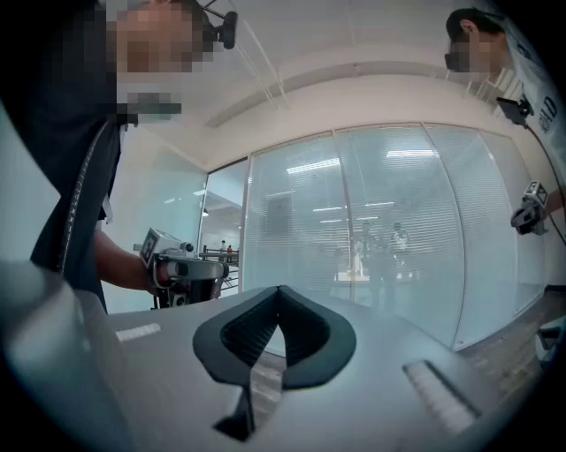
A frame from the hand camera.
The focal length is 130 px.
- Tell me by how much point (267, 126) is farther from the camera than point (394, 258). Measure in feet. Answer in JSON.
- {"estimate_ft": 2.8}
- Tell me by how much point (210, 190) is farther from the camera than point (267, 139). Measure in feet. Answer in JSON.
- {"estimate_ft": 1.4}
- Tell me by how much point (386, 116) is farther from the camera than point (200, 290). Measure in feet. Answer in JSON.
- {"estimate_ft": 2.7}
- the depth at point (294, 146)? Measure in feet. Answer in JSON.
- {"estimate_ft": 4.8}
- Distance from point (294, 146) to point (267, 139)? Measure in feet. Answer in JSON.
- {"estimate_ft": 1.4}
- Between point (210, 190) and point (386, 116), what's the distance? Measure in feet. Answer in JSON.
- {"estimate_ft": 8.8}
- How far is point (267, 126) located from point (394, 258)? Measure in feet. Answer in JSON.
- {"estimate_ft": 7.2}
